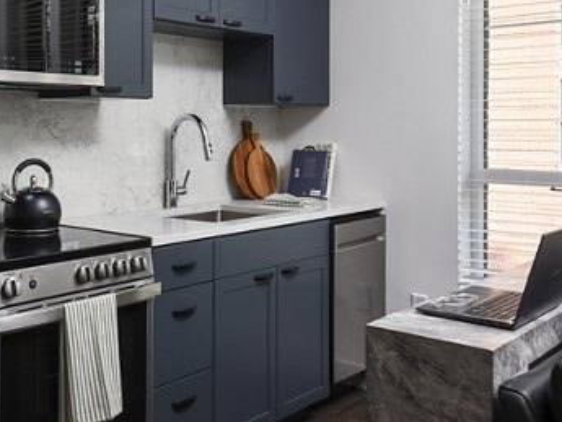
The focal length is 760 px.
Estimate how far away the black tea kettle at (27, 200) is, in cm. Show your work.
Edges: (31, 157), (31, 233)
True span ≈ 26.2 cm
Span in pixels = 233 - 157 = 76 px
Depth = focal length · true span / span in pixels = 760 · 26.2 / 76 = 262.0 cm
